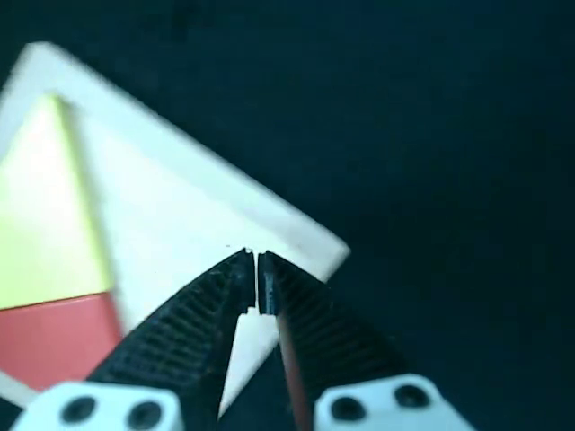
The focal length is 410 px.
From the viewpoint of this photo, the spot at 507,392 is 16.3 cm away.
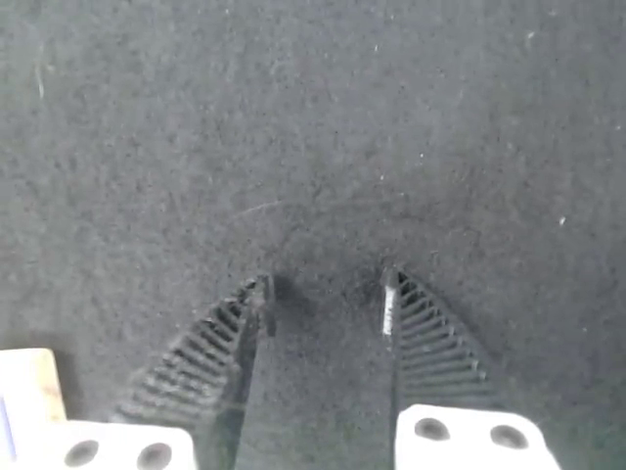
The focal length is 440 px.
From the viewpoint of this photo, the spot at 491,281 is 12.0 cm away.
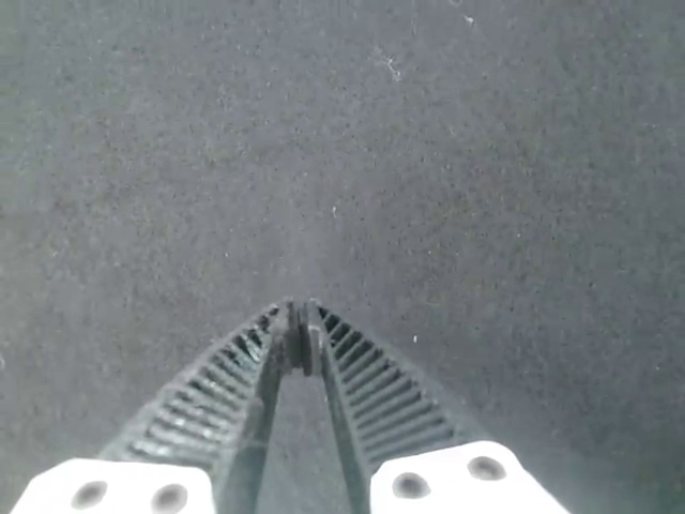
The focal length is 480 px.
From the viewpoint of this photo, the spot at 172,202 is 16.4 cm away.
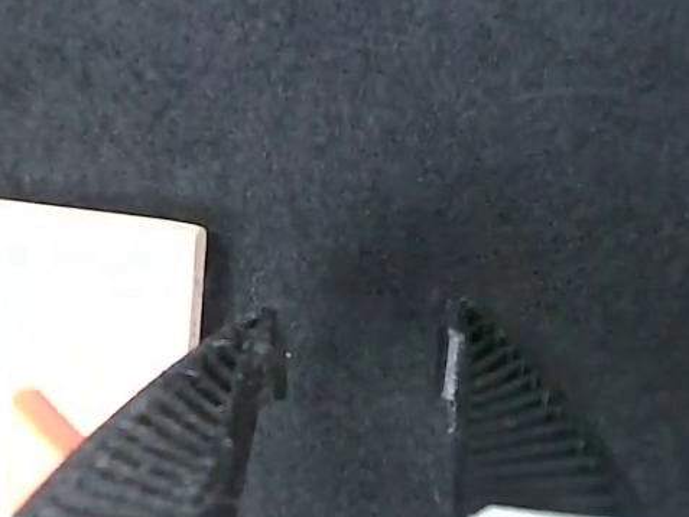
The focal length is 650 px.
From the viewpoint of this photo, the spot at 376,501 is 14.5 cm away.
